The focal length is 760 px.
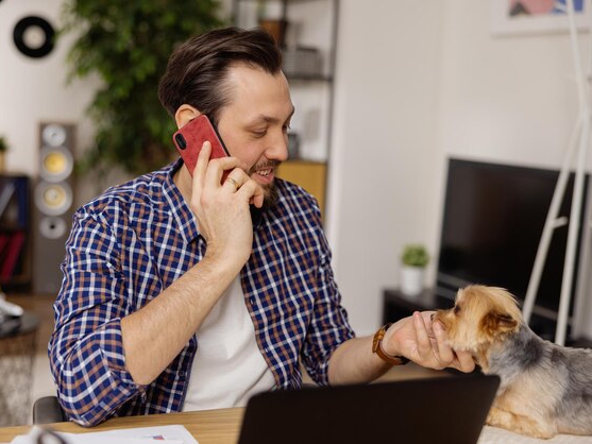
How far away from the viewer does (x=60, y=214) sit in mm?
5222

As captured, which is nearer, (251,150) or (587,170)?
(251,150)

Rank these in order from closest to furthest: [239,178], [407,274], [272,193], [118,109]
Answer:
[239,178]
[272,193]
[407,274]
[118,109]

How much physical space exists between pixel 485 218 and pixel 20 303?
3076 mm

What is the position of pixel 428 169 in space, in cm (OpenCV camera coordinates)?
(76, -30, 436)

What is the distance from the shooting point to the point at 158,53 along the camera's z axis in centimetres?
478

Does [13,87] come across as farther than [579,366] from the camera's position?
Yes

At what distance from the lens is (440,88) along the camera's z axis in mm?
4266

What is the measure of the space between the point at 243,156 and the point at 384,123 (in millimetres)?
2859

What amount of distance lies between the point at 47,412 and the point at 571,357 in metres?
0.85

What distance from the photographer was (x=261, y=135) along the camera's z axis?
1447 mm

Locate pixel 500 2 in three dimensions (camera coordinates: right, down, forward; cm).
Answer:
(100, -108, 373)

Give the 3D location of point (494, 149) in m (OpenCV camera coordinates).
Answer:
(1.00, -0.37, 3.83)

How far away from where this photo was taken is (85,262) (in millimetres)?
1257

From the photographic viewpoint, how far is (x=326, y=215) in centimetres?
432

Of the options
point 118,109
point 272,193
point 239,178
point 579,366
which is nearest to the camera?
point 579,366

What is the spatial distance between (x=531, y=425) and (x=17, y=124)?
197 inches

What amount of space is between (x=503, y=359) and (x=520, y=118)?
2.67 m

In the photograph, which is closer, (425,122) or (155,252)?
(155,252)

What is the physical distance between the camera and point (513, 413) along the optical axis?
44.8 inches

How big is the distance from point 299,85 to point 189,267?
334 centimetres

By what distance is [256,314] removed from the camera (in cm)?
148

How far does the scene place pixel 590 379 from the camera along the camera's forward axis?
1.10 meters
